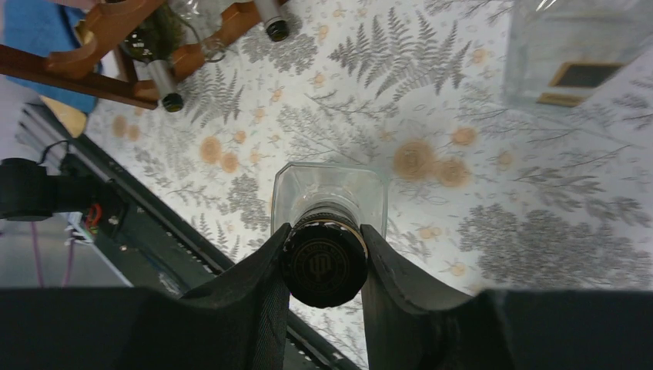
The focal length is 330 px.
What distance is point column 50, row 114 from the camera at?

66 cm

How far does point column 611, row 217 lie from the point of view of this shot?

29 cm

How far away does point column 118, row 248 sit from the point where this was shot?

56 cm

